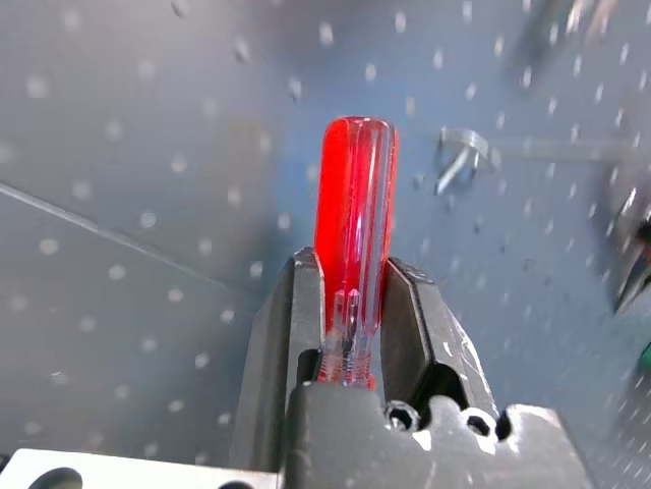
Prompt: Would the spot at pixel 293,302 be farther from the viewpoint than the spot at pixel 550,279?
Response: No

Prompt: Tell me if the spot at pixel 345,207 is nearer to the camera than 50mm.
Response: No

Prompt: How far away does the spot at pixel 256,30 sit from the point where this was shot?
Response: 147mm

